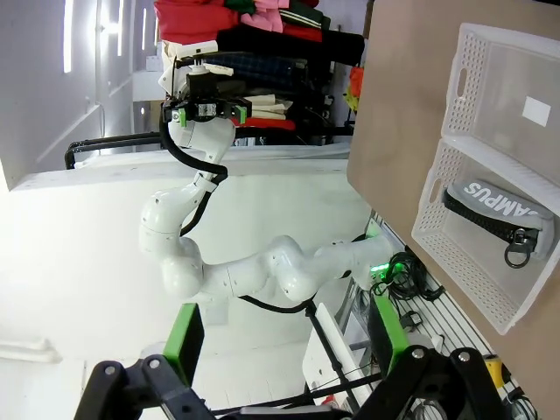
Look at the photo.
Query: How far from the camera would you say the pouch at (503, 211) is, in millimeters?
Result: 414 millimetres
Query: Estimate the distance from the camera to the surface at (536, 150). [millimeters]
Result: 374 millimetres
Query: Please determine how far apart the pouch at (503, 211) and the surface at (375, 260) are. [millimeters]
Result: 588 millimetres
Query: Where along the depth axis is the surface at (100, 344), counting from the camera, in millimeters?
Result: 2313 millimetres
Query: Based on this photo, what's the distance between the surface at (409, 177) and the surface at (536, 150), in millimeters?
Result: 352 millimetres
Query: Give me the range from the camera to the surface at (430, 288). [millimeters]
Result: 830 millimetres
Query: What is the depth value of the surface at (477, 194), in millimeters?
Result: 466 millimetres
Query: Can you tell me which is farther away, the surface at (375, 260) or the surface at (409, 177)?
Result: The surface at (375, 260)
